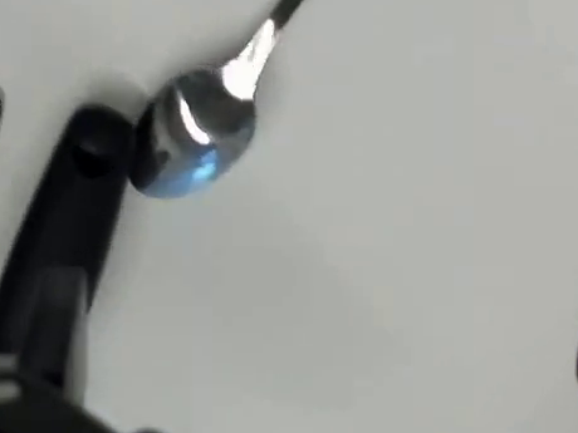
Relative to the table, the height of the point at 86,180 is 2.3 centimeters.
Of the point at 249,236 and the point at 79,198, the point at 249,236 is lower.
